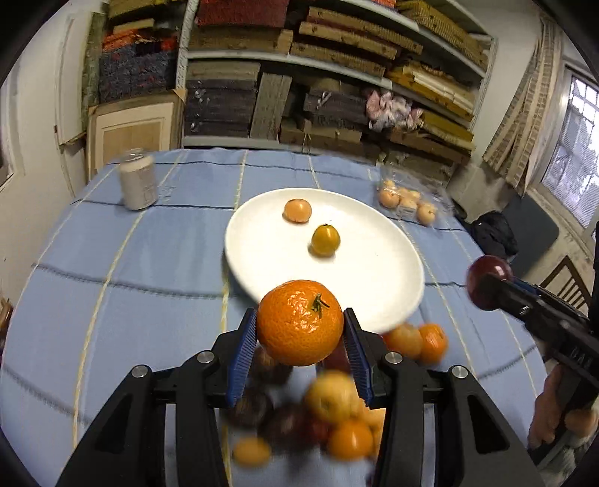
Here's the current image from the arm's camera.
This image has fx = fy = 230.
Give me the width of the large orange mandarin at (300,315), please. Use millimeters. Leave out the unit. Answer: 42
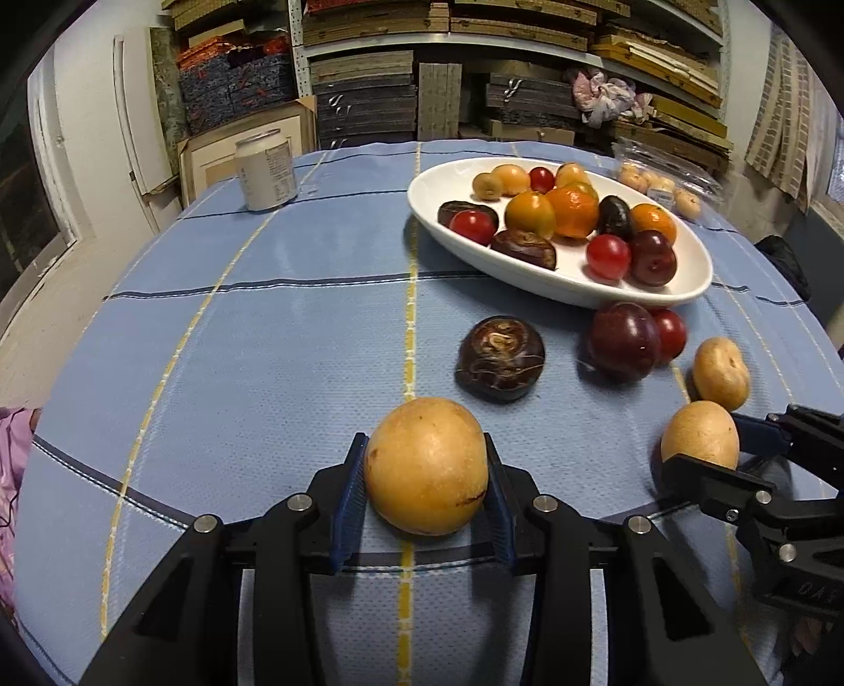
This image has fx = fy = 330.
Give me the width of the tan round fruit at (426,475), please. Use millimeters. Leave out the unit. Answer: 37
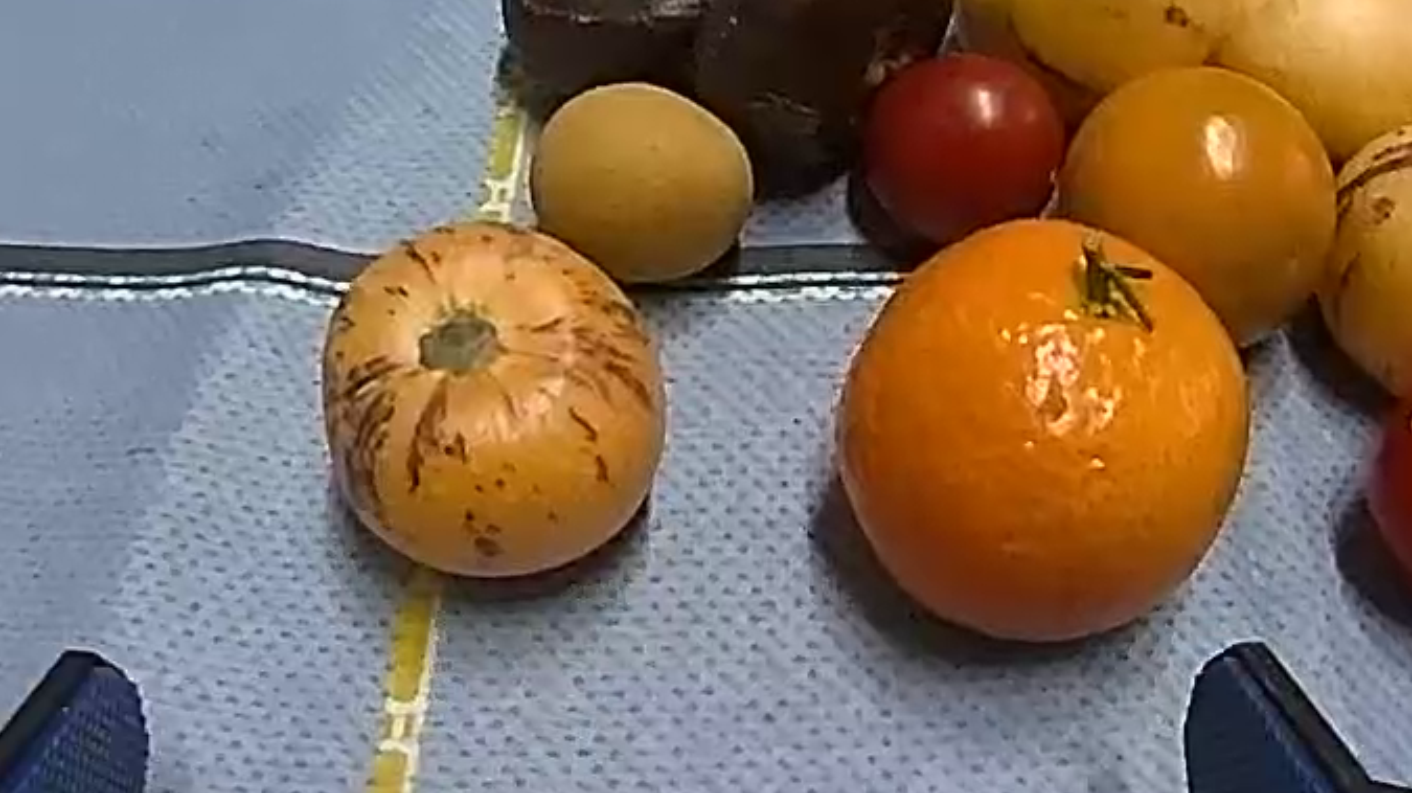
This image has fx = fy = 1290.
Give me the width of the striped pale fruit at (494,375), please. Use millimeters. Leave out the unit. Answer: 37
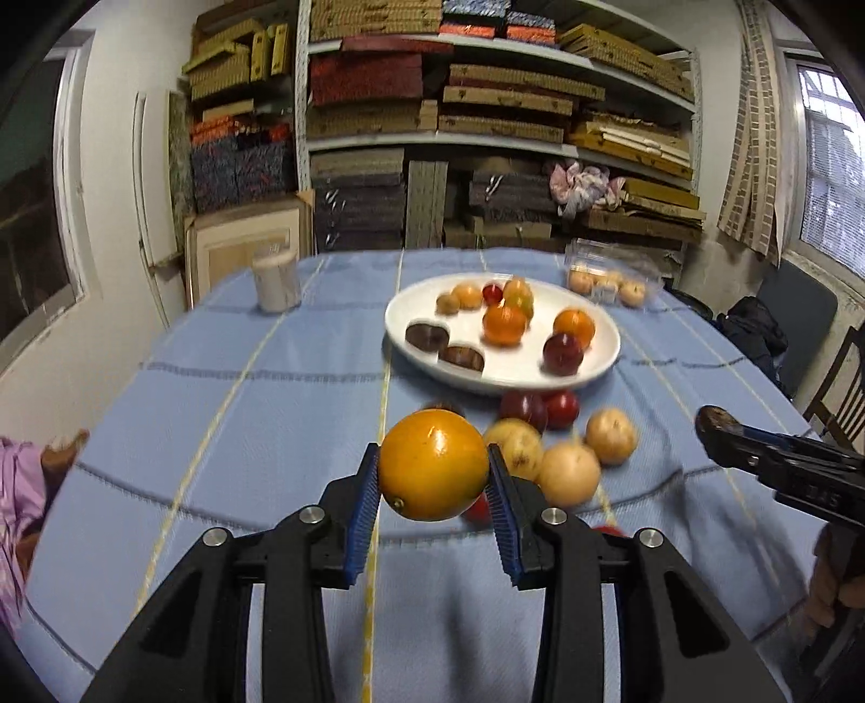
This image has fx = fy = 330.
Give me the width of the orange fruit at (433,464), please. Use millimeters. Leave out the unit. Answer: 35
